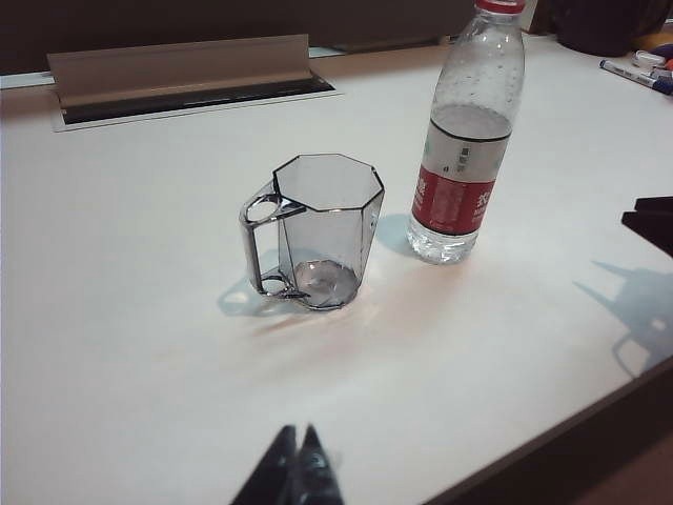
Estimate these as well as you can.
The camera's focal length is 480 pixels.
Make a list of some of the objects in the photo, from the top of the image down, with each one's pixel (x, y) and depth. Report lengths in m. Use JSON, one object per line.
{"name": "marker pen", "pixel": [605, 64], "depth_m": 0.945}
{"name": "plastic water bottle", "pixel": [474, 107], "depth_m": 0.354}
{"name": "clear glass mug", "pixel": [326, 214], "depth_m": 0.318}

